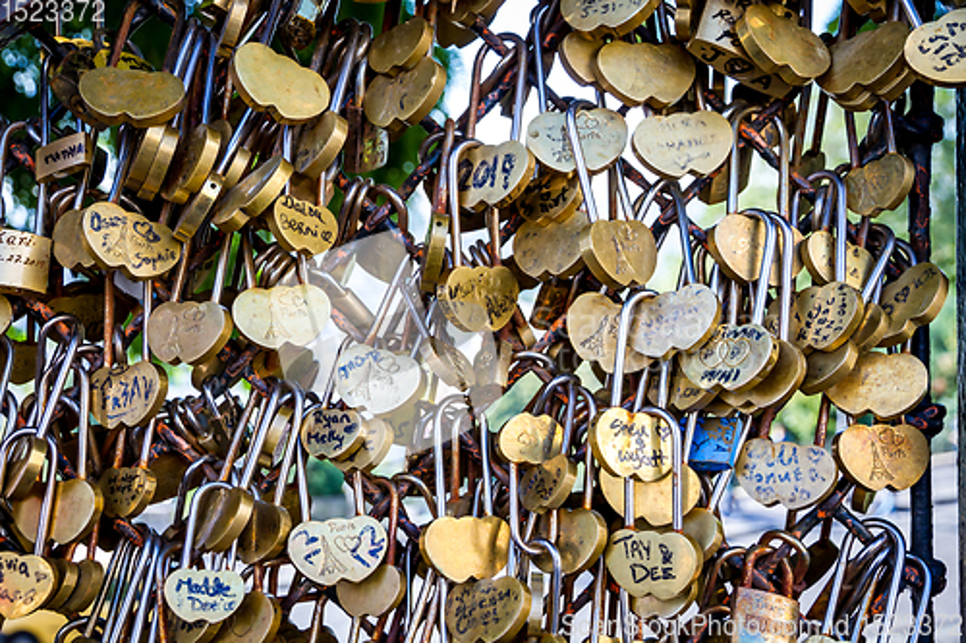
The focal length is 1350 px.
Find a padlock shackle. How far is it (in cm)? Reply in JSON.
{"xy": [580, 155], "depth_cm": 68.9}
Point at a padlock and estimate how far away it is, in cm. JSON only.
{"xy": [364, 132], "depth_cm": 75.7}
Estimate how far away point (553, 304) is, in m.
0.743
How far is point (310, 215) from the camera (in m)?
0.706
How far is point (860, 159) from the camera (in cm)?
73.6
